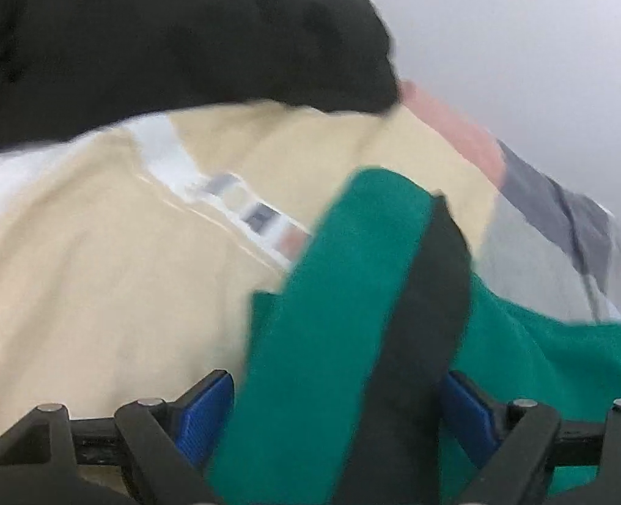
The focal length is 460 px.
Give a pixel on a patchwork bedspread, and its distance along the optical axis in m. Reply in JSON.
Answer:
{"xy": [84, 269], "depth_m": 0.175}

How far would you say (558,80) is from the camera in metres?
1.25

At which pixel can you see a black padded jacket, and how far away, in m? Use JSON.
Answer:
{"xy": [96, 24], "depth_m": 0.227}

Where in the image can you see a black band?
(408, 363)

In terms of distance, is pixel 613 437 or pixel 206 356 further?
pixel 206 356

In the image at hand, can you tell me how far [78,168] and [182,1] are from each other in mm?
130

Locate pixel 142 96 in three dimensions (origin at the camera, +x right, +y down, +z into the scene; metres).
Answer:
(-0.107, -0.100, 0.266)

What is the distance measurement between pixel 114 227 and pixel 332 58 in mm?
237

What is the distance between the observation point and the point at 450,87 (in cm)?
138.6

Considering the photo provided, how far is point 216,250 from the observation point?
0.22 metres

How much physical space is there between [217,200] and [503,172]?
1.055 ft

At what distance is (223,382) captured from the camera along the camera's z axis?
13.2 centimetres

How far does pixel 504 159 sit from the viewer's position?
1.528ft

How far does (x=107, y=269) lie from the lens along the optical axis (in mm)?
181

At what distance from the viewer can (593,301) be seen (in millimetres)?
366

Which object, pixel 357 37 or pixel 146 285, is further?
pixel 357 37

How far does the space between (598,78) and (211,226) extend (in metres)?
1.48

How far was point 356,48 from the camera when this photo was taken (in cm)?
36.0

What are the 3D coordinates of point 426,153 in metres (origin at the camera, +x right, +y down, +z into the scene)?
(0.101, -0.088, 0.388)
